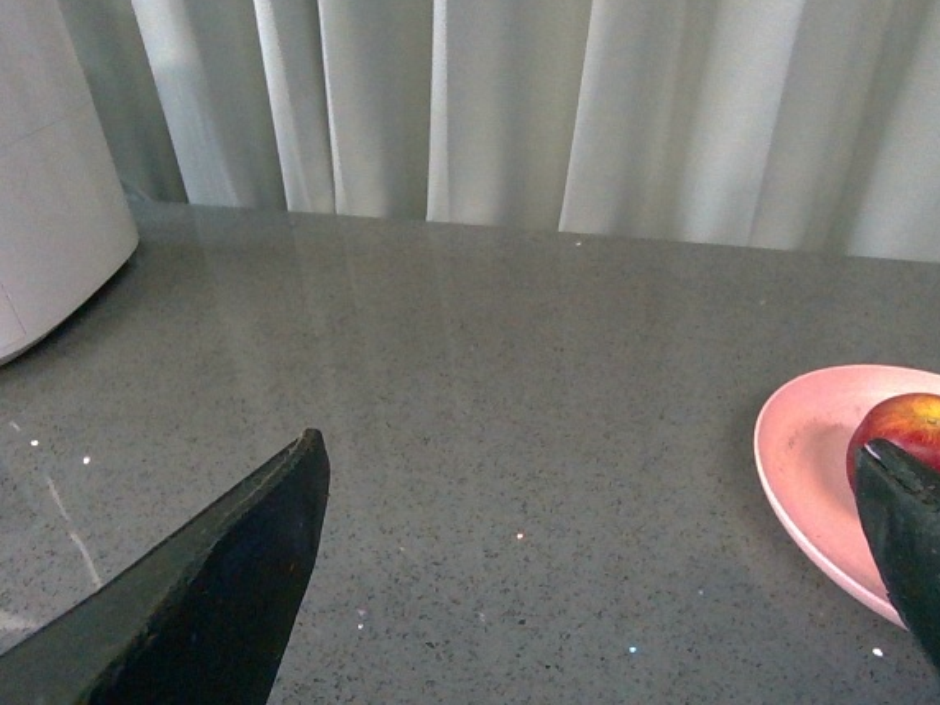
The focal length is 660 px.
State whether the apple at 932,439 appears left or right of the gripper. Use a full sentence.
Compared with the jaws, the apple at 932,439 is off to the right.
How far sideways must you move the gripper to be aligned with the plate at 807,477? Use a full sentence.
The off-center distance of the plate at 807,477 from the gripper centerline is 174 mm to the right.
If I'm looking through this camera, how far away is the apple at 932,439? Use a full sentence.
From the viewpoint of this photo, the apple at 932,439 is 355 mm away.
Tell me how much farther the gripper must advance to line up with the plate at 807,477. Use a full sentence.
Along where the gripper points, the separation between its tips and the plate at 807,477 is 236 mm.
